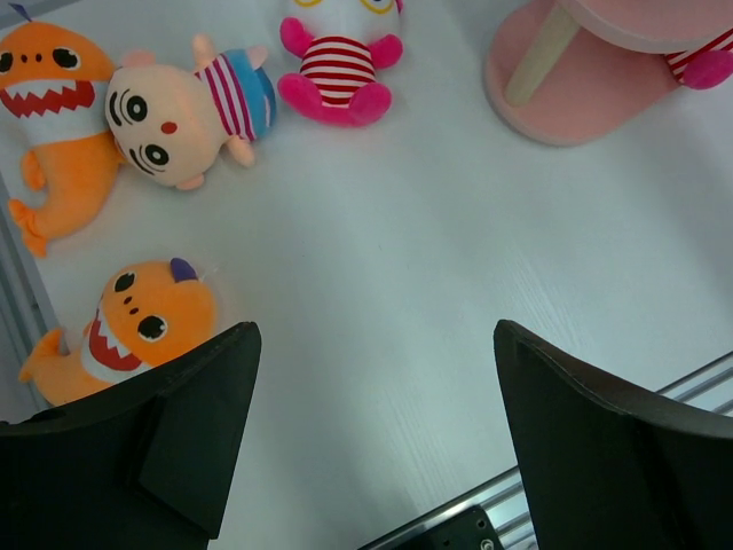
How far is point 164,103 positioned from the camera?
413 mm

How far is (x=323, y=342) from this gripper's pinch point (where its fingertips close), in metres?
0.342

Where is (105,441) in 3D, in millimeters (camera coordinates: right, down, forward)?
(-40, 25, 66)

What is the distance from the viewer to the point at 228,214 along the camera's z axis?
500 millimetres

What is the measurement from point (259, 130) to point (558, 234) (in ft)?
1.151

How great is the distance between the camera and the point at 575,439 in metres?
0.087

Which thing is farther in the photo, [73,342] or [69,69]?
[73,342]

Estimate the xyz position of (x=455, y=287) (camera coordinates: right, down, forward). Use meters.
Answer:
(0.092, 0.012, 0.496)

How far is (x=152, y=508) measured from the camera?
3.15 inches

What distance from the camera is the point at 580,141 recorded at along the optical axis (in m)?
0.505

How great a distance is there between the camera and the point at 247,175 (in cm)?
50.7

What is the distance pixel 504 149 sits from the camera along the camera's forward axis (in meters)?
0.520

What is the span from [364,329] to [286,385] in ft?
0.334

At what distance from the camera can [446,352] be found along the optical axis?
0.485 meters

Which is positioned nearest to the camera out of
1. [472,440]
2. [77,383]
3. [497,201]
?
[77,383]

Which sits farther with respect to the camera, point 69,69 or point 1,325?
point 1,325

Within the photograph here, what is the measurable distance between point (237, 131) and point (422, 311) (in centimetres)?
27.4

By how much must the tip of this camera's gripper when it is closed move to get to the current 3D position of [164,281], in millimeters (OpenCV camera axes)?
(-190, -14, 255)

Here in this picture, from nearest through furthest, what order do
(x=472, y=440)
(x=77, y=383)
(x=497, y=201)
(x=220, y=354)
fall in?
(x=220, y=354), (x=77, y=383), (x=472, y=440), (x=497, y=201)

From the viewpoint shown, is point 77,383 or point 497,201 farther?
point 497,201

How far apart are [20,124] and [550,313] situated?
576mm

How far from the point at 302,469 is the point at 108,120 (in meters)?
0.398

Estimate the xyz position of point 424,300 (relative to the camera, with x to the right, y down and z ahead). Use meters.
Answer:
(0.057, 0.027, 0.493)

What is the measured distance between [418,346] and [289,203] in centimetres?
21.5

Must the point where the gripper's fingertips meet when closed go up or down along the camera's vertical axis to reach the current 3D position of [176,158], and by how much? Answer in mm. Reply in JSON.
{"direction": "up", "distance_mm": 135}

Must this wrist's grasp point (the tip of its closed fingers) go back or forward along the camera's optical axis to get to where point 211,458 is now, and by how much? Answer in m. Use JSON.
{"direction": "back", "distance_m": 0.042}

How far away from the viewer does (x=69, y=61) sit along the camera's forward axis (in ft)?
1.395
